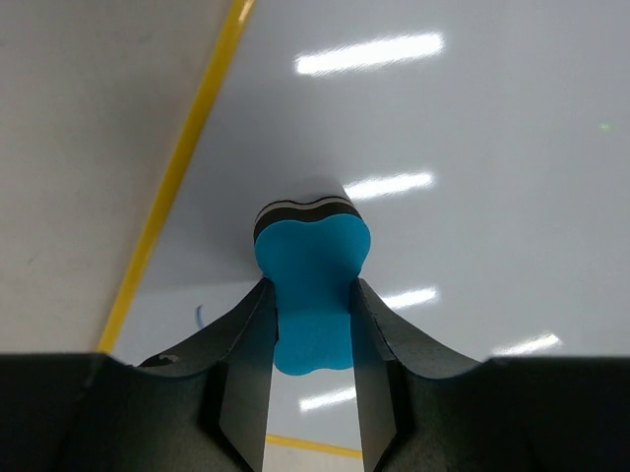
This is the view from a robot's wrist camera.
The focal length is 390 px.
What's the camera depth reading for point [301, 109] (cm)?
The depth is 12.6 centimeters.
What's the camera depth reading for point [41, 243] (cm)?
The depth is 13.8 centimeters.
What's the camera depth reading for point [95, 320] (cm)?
The depth is 15.9 centimeters.
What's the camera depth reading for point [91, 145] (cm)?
The depth is 12.2 centimeters.
